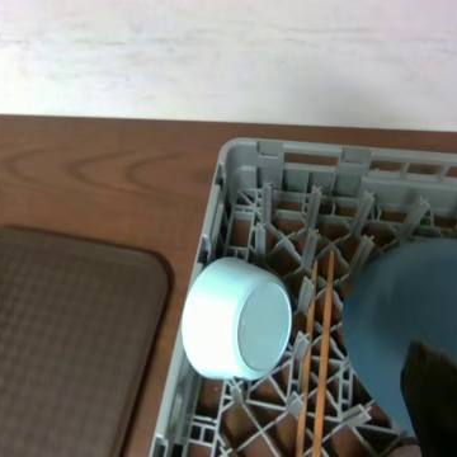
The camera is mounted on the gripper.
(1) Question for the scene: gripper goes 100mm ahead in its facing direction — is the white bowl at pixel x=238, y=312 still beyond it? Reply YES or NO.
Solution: YES
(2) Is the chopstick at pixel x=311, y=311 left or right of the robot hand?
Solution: I'm going with right.
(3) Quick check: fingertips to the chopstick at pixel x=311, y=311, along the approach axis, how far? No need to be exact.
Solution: Something like 299mm.
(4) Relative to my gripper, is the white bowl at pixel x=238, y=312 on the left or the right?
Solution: Right, as far as I can tell.
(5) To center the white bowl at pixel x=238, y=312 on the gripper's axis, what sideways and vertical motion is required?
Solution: Move the gripper 37mm to the right and 143mm down.
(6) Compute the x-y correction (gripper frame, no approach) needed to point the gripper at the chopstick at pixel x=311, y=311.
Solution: To center the chopstick at pixel x=311, y=311 on the tool axis, the gripper moves 127mm to the right and 200mm down.
